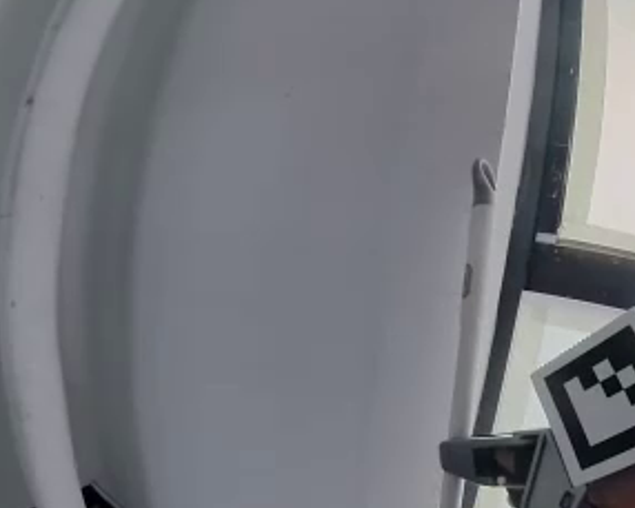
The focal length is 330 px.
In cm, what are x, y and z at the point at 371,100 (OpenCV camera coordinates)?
(5.6, -18.4, 40.7)

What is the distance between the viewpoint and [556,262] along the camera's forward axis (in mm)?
491

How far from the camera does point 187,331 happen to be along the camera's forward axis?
582 millimetres

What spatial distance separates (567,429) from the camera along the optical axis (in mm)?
113

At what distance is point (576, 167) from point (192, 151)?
0.70 meters

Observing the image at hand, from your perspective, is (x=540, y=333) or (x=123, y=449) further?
(x=123, y=449)

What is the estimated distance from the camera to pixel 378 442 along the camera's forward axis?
0.34 m

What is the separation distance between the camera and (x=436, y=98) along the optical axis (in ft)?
1.17

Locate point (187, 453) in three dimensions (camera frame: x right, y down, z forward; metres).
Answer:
(-0.273, 0.360, 0.583)

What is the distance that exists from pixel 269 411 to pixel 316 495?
5.46 inches

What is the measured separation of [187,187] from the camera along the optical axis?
614 millimetres

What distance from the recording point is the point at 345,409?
14.87 inches

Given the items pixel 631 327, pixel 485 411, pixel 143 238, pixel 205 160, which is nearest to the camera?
pixel 631 327

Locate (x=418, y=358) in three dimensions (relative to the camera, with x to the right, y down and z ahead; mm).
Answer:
(103, 107, 328)

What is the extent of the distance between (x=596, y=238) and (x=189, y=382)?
0.80m

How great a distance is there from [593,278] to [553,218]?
0.415 feet

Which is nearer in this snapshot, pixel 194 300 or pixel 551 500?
pixel 551 500

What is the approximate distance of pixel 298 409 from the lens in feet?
1.39

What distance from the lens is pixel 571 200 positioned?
0.55 meters

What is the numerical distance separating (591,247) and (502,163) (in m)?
0.32

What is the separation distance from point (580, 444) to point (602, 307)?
49.2 cm

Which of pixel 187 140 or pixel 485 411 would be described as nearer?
pixel 485 411

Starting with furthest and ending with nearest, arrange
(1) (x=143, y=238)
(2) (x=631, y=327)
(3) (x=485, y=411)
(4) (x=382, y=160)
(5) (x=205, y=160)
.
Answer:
(1) (x=143, y=238) > (5) (x=205, y=160) > (3) (x=485, y=411) > (4) (x=382, y=160) > (2) (x=631, y=327)
